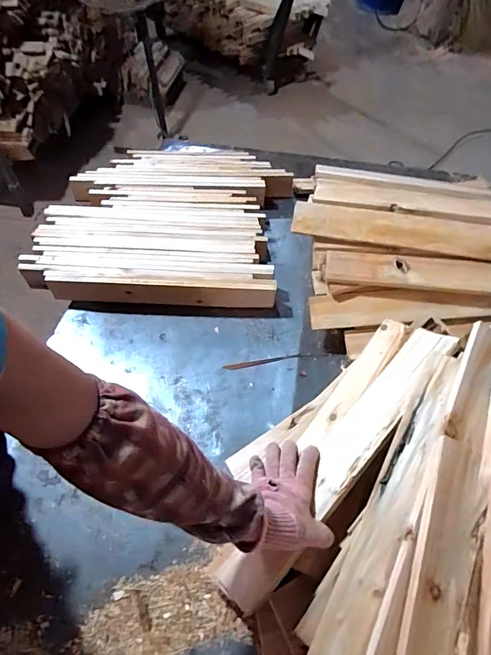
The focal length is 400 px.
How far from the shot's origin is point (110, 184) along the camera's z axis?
3.375 ft

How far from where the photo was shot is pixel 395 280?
0.780m

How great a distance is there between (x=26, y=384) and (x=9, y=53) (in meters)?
1.987

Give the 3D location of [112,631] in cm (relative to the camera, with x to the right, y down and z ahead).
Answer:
(-18.5, 42.0, 55.1)

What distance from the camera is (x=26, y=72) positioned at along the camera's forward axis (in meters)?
1.731

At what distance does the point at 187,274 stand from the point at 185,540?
1.653 feet

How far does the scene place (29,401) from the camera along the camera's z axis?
28.0cm

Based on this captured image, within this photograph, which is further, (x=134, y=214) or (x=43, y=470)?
(x=134, y=214)

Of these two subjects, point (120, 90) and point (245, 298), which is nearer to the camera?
point (245, 298)

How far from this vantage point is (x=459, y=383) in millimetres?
568

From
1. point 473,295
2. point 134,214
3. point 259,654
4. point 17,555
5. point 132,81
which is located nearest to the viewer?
point 259,654

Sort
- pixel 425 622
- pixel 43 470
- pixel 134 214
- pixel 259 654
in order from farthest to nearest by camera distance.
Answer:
1. pixel 134 214
2. pixel 43 470
3. pixel 259 654
4. pixel 425 622

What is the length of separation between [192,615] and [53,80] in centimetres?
218.5

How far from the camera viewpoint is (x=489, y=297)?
753mm

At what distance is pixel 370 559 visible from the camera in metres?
0.499

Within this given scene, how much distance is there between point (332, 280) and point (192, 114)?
214.3cm

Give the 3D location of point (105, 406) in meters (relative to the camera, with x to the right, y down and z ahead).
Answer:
(-0.117, 0.066, 0.335)

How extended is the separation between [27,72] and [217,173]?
129.8cm

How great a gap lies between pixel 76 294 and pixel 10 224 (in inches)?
53.87

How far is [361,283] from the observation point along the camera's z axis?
78.0 centimetres

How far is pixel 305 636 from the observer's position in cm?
48.3

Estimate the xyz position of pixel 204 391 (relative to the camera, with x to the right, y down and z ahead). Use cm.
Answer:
(-7.9, 12.2, 77.0)
